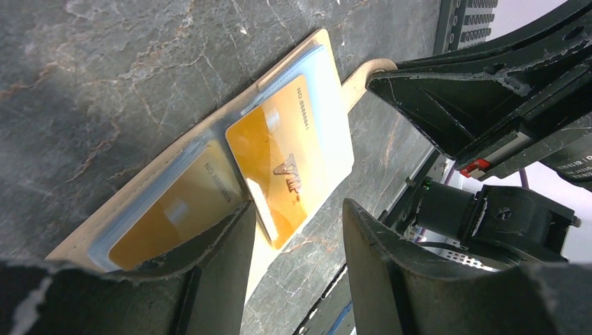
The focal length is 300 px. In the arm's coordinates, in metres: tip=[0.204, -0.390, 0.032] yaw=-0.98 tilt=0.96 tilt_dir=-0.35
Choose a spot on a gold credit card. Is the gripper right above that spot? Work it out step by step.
Gold credit card: at (269, 160)
Where the gripper would land: (271, 195)
Gap right in the image ≈ 0.000 m
Gap up in the image ≈ 0.019 m
Image right, in the arm's axes = (cos(yaw), sin(yaw)) = (cos(-0.98), sin(-0.98)) = (0.557, -0.830)
Image up, in the arm's axes = (-sin(yaw), cos(yaw)) = (0.830, 0.557)
Move = gap right · image right + gap up · image up = 0.000 · (0.557, -0.830) + 0.019 · (0.830, 0.557) = (0.016, 0.011) m
Target = tip + move = (0.204, -0.390) + (0.016, 0.011) = (0.220, -0.379) m
Distance to move = √(0.016² + 0.011²) = 0.019 m
Lined up (within 0.02 m)? 0.019 < 0.02, so yes
